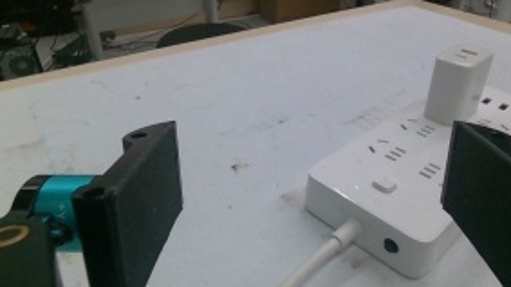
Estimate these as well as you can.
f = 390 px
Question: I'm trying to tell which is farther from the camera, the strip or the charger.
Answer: It's the charger.

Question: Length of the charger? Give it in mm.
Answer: 60 millimeters, roughly.

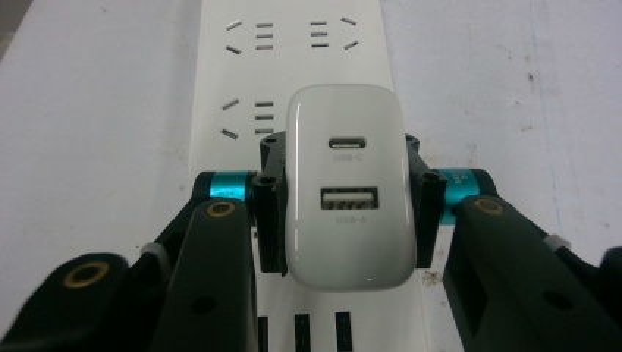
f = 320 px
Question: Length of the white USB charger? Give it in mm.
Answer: 58 millimeters, roughly.

